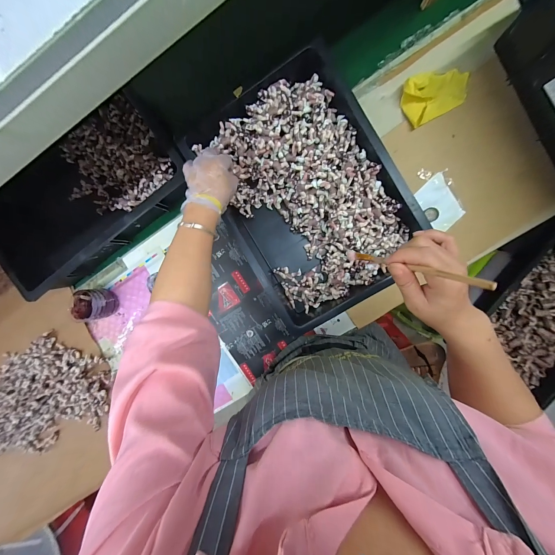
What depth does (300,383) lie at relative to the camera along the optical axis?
250mm

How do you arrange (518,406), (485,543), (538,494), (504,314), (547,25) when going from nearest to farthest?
(485,543) → (538,494) → (518,406) → (547,25) → (504,314)

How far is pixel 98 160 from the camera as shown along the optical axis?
515mm

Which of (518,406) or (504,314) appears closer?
(518,406)

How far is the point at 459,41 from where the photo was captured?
1.524ft

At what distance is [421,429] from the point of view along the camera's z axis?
0.21m

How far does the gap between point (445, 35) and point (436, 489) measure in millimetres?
734

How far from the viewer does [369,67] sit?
0.50 m

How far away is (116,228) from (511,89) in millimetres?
823

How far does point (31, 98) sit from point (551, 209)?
0.81 metres

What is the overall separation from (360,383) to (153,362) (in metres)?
0.22

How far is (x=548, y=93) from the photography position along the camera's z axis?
359 millimetres

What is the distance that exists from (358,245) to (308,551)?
1.340 ft

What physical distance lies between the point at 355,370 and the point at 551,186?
0.57 m

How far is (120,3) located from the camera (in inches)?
7.28

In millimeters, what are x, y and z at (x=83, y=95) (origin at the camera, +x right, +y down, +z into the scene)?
(-183, -172, 222)

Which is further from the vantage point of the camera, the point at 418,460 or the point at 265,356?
the point at 265,356

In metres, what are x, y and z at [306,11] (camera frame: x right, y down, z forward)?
(0.066, -0.600, 0.531)

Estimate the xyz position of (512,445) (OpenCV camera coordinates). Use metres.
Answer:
(0.195, 0.139, 0.195)

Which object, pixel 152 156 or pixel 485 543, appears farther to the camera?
pixel 152 156

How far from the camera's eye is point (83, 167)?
1.793 feet

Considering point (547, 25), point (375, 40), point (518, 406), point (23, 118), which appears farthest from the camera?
point (375, 40)

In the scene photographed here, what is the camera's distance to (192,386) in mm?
242
